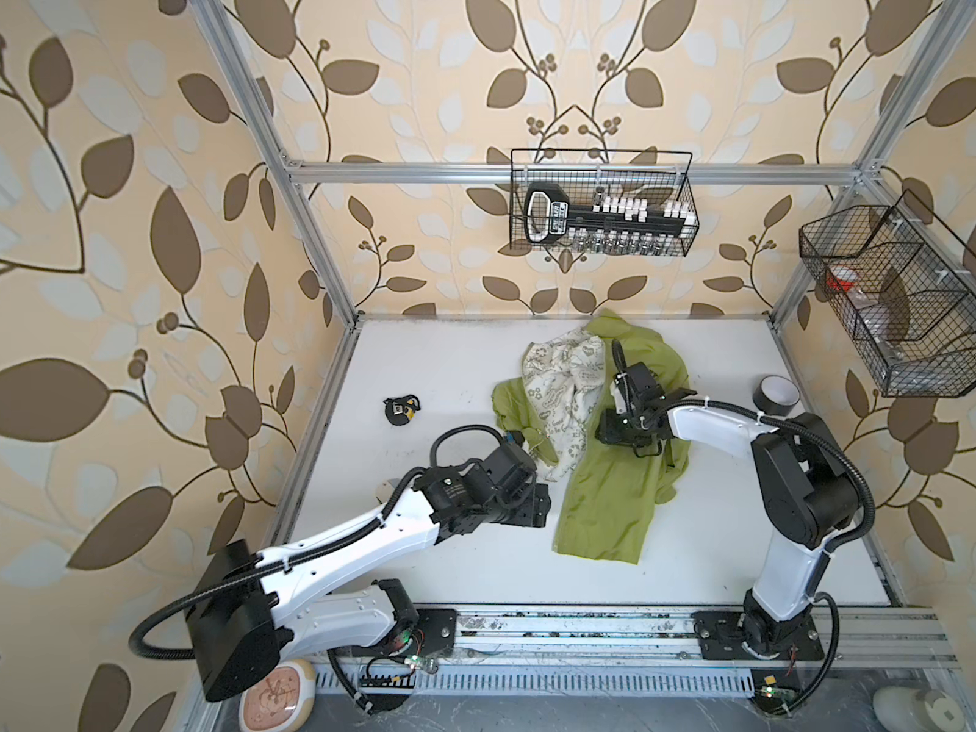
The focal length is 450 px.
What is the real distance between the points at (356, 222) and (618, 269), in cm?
64.1
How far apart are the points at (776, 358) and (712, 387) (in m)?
0.23
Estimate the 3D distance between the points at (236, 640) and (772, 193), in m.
1.15
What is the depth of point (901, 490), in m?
0.86
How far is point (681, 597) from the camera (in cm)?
79.7
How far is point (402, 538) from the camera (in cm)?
49.3
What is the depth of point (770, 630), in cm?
65.5
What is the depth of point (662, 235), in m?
0.88
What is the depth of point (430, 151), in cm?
91.8
